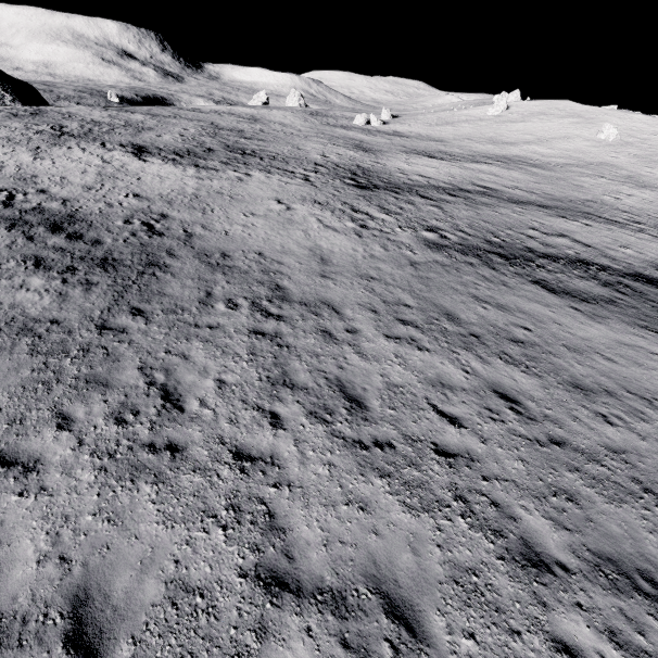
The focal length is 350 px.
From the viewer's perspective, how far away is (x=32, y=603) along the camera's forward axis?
4.62m

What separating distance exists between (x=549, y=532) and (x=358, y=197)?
23070 millimetres

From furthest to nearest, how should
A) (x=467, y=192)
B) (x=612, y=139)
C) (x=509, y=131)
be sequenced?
(x=509, y=131), (x=612, y=139), (x=467, y=192)

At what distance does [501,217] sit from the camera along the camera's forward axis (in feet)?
81.4

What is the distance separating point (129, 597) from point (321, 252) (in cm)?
1321

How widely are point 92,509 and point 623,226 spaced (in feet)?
117

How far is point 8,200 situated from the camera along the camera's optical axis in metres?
16.5

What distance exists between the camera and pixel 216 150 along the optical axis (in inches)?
1357

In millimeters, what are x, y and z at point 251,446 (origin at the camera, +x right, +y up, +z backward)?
(-1548, -2338, -6947)

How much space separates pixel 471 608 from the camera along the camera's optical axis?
5165mm

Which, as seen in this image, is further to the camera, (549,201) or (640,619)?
(549,201)

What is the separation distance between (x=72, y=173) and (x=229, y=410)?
23.1 m

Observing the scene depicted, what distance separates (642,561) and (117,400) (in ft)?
33.7

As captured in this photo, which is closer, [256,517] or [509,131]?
[256,517]

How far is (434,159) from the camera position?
147ft

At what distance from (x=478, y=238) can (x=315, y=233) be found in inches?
382

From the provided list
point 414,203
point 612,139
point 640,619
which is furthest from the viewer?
point 612,139

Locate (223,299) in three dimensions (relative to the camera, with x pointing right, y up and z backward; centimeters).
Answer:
(-349, 99, -1139)

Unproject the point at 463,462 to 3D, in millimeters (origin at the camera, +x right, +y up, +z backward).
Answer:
(2766, -2741, -7249)

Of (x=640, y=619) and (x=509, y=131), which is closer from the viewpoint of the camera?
(x=640, y=619)

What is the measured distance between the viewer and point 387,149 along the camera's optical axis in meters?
48.4

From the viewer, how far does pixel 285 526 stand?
579cm

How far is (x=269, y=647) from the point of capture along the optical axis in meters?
4.55
